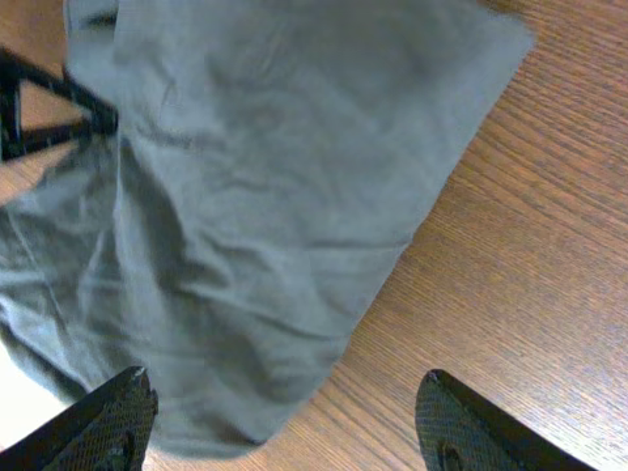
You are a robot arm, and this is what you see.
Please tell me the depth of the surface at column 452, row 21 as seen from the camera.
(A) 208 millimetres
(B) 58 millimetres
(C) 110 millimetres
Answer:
A
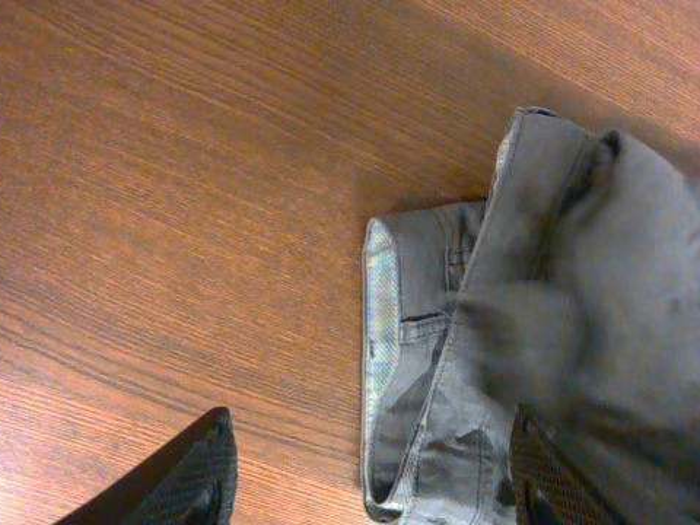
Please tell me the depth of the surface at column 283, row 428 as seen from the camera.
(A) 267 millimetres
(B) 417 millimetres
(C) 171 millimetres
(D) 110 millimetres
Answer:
A
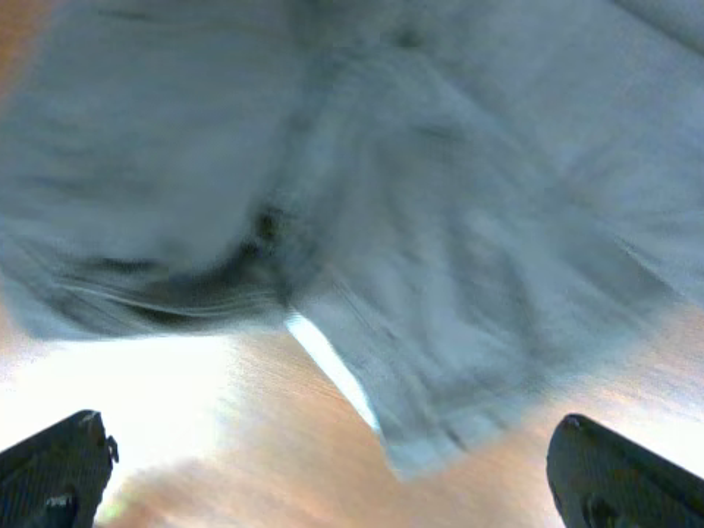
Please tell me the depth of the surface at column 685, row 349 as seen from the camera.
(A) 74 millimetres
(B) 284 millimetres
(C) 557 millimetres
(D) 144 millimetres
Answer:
B
